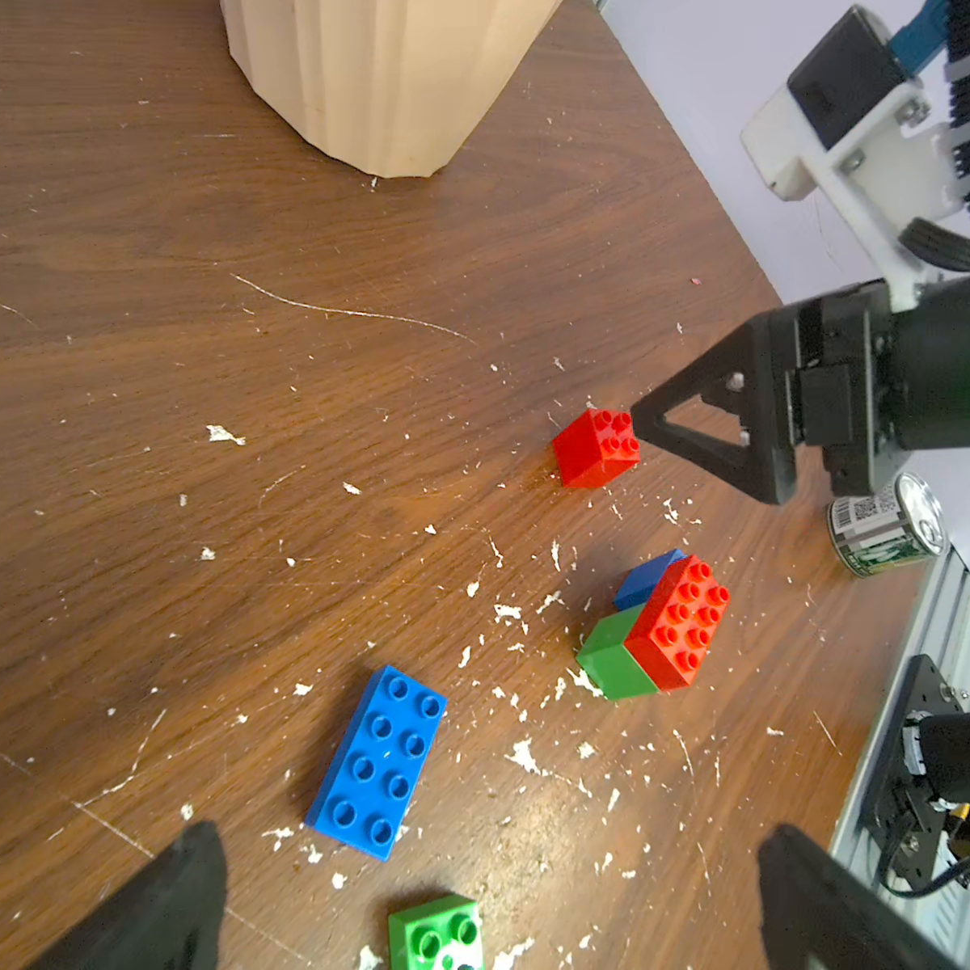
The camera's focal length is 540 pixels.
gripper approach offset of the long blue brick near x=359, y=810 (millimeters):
76
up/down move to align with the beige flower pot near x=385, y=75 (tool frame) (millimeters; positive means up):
+152
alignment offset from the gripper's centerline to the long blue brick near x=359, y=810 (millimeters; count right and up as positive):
-48, -98
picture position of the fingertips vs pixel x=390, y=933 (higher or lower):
higher
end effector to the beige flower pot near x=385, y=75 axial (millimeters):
288
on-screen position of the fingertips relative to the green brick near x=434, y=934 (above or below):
above
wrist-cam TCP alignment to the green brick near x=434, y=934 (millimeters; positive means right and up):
-20, -134
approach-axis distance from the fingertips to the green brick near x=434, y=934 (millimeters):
54
